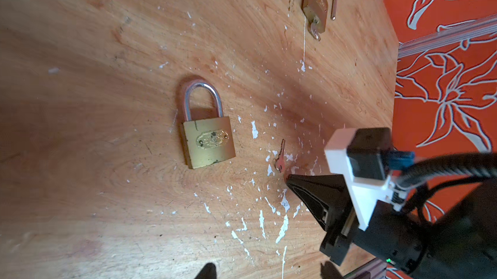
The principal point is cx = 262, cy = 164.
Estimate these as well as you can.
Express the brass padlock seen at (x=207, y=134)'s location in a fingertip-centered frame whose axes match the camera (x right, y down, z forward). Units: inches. (-2.1, -2.9, 3.3)
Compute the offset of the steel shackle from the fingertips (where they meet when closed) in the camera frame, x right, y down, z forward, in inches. (-2.5, -4.5, 3.1)
